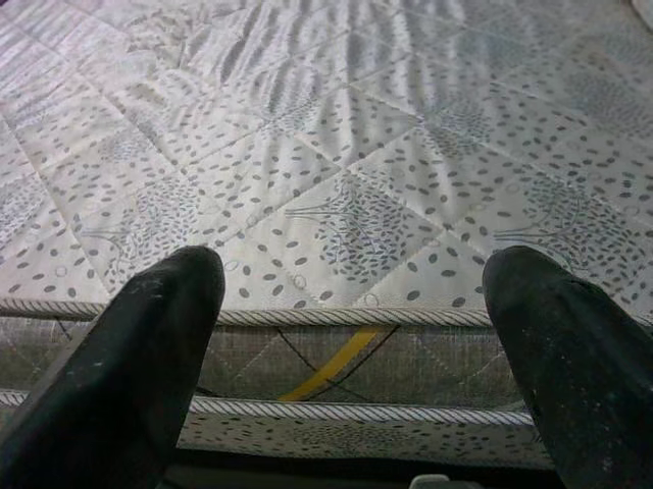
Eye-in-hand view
lens-to-yellow strap at (332, 363) distance ... 25.5 cm.
line length the yellow strap at (332, 363) to pixel (442, 304) ... 7.6 cm.
nearer the camera, pixel (368, 220) or pixel (442, 304) ... Pixel (442, 304).
pixel (473, 288) depth value ... 25.4 cm.
